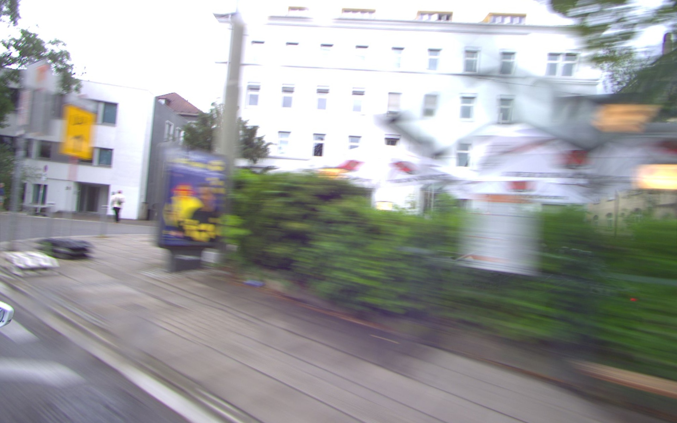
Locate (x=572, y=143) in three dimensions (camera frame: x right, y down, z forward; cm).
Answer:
(235, -76, 352)

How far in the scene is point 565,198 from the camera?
10.5m

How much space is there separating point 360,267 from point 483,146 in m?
2.45

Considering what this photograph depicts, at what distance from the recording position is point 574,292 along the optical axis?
11.2 ft

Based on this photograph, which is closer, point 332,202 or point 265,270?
point 332,202

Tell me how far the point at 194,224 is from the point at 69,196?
26.2 metres

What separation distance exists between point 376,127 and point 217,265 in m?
5.39

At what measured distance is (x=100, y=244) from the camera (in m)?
8.98

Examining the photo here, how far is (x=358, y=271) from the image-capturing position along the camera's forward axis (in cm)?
481

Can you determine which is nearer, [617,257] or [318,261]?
[617,257]

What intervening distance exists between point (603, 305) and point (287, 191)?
14.4 ft

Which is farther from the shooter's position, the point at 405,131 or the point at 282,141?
the point at 282,141

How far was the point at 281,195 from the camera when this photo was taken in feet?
19.2

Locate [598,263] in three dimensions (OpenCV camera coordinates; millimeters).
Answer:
(2827, 448, 3802)

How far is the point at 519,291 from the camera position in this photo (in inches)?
156

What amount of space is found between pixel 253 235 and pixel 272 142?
25510mm

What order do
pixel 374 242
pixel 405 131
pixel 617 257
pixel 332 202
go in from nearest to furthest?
pixel 405 131
pixel 617 257
pixel 374 242
pixel 332 202

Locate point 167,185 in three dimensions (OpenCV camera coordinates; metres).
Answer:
(-3.02, -0.60, 6.09)

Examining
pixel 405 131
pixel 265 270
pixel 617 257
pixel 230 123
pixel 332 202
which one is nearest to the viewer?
pixel 405 131

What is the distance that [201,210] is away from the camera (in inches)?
265

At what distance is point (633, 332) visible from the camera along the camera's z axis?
327 cm

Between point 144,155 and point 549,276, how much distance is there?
2981 centimetres

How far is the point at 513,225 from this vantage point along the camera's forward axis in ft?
12.5
